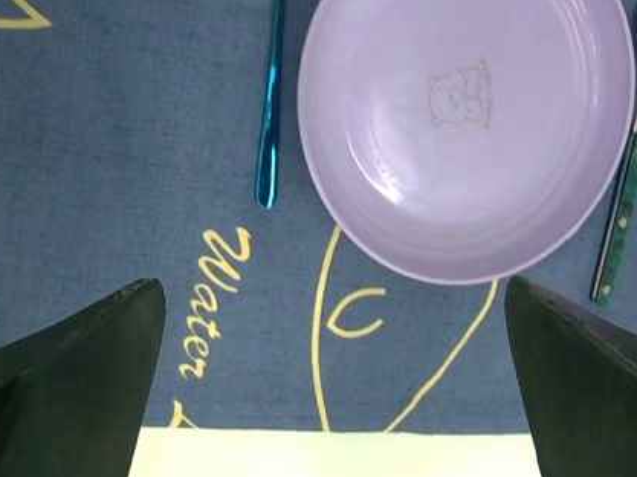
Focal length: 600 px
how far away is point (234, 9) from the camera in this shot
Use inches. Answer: 11.3 inches
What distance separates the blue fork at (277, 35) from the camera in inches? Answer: 11.6 inches
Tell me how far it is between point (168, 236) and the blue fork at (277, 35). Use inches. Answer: 4.5 inches
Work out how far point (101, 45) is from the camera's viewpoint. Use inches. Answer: 10.7 inches
